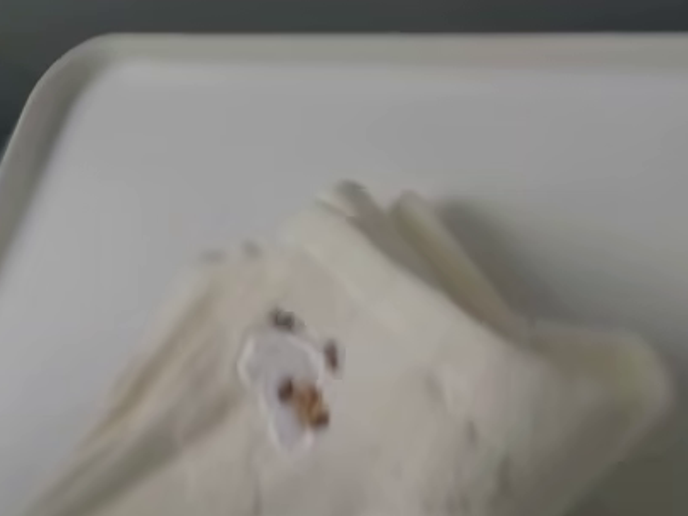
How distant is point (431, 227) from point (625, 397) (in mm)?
84

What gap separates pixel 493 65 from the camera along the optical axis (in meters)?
0.355

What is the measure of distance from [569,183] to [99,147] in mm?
197

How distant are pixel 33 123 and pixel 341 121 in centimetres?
13.8

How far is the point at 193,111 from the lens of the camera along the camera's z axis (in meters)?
0.409

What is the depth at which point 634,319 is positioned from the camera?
11.92 inches

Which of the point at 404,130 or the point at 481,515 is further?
the point at 404,130

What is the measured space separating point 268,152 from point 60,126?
0.106m

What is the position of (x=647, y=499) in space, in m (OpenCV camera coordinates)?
(0.080, 0.064, 0.283)

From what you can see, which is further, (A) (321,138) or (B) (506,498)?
(A) (321,138)

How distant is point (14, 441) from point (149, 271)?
8.0cm

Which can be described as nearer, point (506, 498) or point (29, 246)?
point (506, 498)

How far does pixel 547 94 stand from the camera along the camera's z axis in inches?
13.48

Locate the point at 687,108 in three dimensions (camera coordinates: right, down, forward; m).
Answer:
(0.104, -0.046, 0.320)

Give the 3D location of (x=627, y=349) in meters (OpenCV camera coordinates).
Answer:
(0.067, 0.022, 0.253)

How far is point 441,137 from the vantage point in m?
0.354

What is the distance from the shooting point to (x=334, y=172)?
0.368 metres

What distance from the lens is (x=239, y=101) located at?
15.76 inches

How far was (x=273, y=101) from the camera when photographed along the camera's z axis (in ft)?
1.289

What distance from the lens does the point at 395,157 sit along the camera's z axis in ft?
1.179

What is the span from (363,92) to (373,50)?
1.7cm
